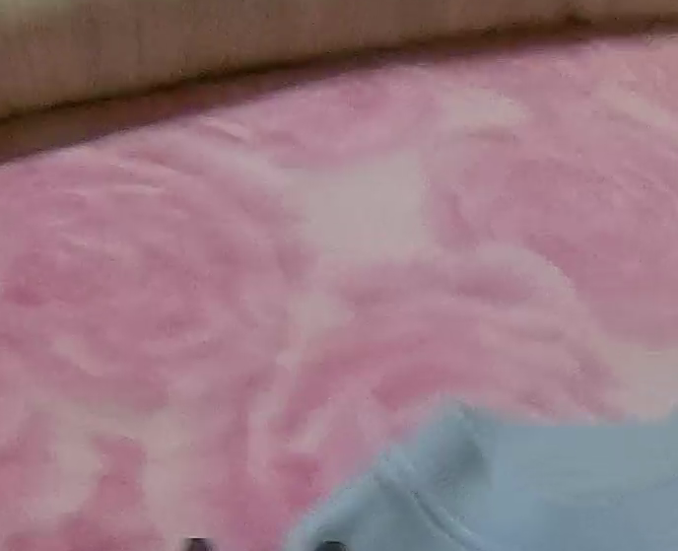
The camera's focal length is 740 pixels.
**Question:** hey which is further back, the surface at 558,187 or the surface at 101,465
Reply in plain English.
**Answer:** Between the surface at 101,465 and the surface at 558,187, the one that lies farther from the camera is the surface at 558,187.

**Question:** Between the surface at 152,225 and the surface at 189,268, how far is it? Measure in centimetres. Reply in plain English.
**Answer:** The surface at 152,225 lies at a distance from the surface at 189,268 of about 2.3 cm.

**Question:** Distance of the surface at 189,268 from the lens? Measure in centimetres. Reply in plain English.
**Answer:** The surface at 189,268 sits 20.0 cm from the camera.

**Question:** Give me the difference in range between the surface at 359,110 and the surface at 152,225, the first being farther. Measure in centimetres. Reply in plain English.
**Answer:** Along the optical axis, the surface at 359,110 is offset behind the surface at 152,225 by 5.1 cm.

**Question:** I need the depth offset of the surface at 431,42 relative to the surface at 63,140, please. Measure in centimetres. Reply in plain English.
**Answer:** The front-to-back separation from the surface at 63,140 back to the surface at 431,42 is 7.0 cm.

